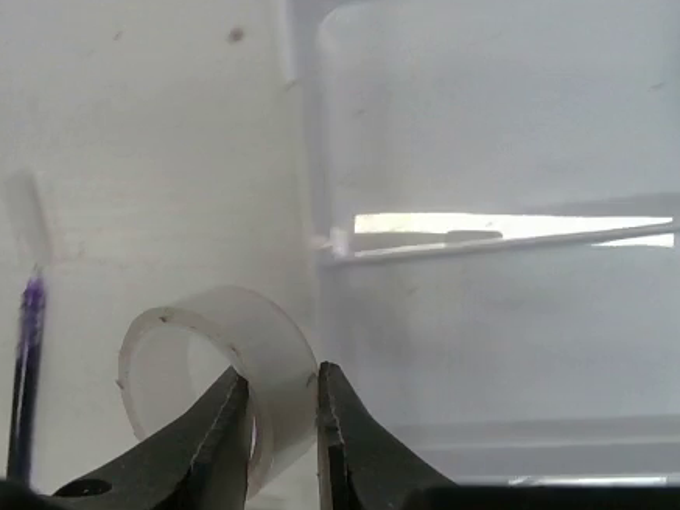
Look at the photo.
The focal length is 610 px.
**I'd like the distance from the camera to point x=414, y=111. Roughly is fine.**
244 millimeters

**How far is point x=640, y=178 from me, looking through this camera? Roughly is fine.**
228 millimeters

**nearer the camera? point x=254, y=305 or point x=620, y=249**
point x=254, y=305

